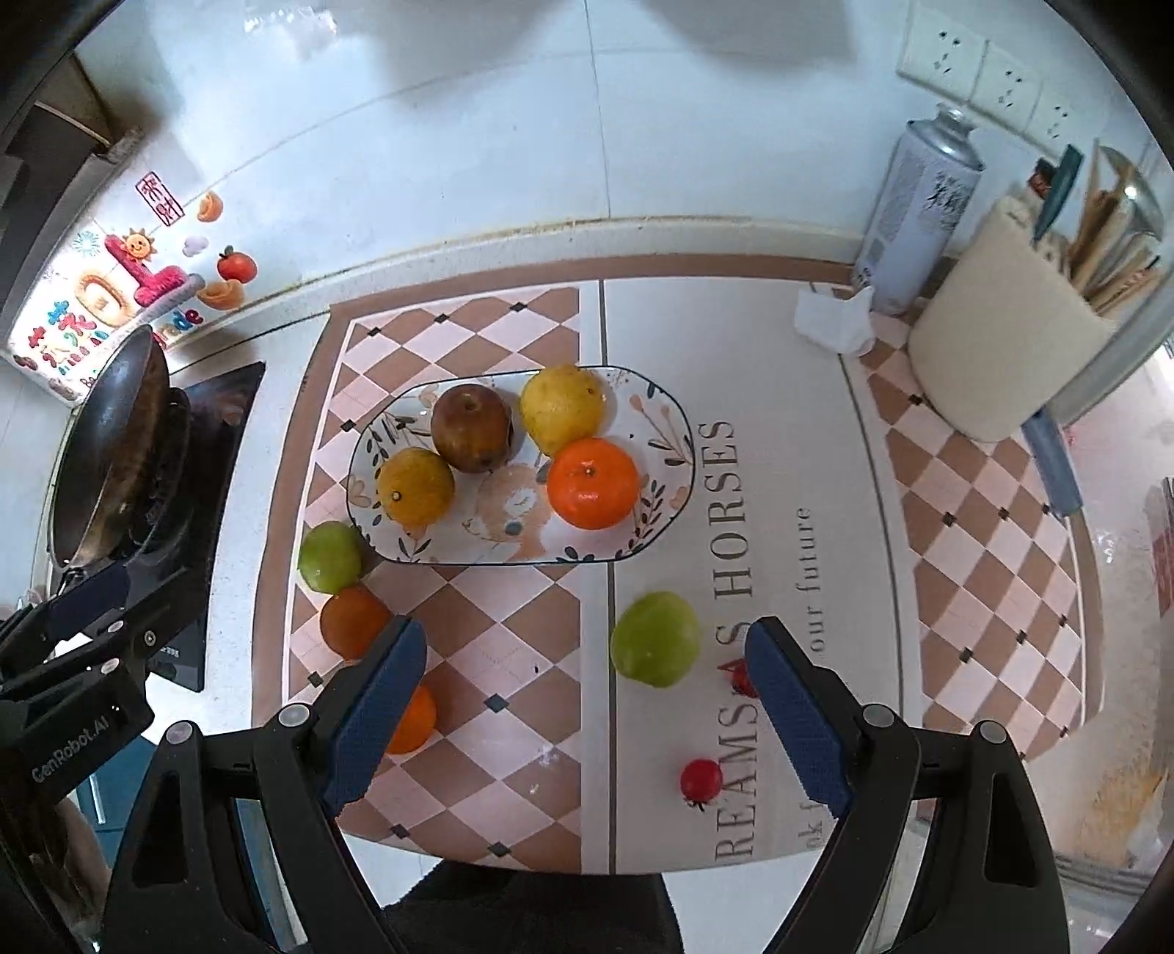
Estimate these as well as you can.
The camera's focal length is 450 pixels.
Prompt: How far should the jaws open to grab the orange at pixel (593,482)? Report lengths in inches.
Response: The orange at pixel (593,482): about 2.4 in.

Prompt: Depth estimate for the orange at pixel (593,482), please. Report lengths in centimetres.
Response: The orange at pixel (593,482) sits about 29.1 cm away.

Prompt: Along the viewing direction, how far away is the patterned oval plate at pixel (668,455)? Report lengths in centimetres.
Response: Its depth is about 33.4 cm.

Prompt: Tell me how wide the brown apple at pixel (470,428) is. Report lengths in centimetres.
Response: It measures about 6.0 cm.

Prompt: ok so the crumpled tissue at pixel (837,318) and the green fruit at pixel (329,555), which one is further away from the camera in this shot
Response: The crumpled tissue, by depth.

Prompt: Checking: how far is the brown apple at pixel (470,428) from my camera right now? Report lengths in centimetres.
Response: About 31.0 cm from the camera.

